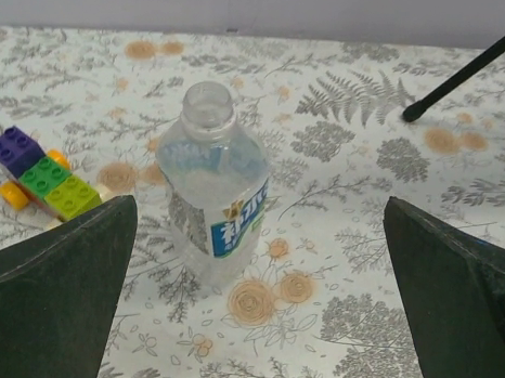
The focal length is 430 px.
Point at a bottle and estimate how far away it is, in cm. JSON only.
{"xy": [211, 160], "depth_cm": 24.9}
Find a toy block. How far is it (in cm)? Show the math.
Position in the image: (14, 150)
Edges: (0, 136), (31, 166)
Size in the image = √((31 − 0)² + (166 − 136)²) = 43 px
Physical size ≈ 3.7 cm
Depth = focal length × physical size ÷ size in the image = 430 × 3.7 ÷ 43 = 37.0 cm
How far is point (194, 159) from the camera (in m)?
0.25
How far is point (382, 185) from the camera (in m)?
0.44
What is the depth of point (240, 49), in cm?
56.6
